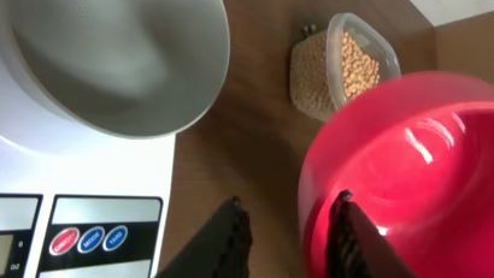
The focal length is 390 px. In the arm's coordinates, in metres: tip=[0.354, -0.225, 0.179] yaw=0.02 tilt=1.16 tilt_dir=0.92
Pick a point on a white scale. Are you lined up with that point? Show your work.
White scale: pixel (36, 193)
Where the gripper would land if lowered straight down: (288, 223)
Offset right in the image ~ 0.009 m (measured in the arm's xy plane; from this camera angle, the point appears left of the landing spot)
Offset up in the image ~ 0.014 m
Image right, in the arm's axes = (cos(yaw), sin(yaw)) = (cos(0.02), sin(0.02)) = (1.000, 0.020)
Image up, in the arm's axes = (-sin(yaw), cos(yaw)) = (-0.020, 1.000)
Move = offset right * image right + offset up * image up = 0.009 * (1.000, 0.020) + 0.014 * (-0.020, 1.000) = (0.009, 0.014) m
New position = tip + move = (0.354, -0.225) + (0.009, 0.014) = (0.363, -0.211) m
Length of the move = sqrt(0.009**2 + 0.014**2) = 0.017 m
Lined up (within 0.02 m)? 0.017 < 0.02, so yes
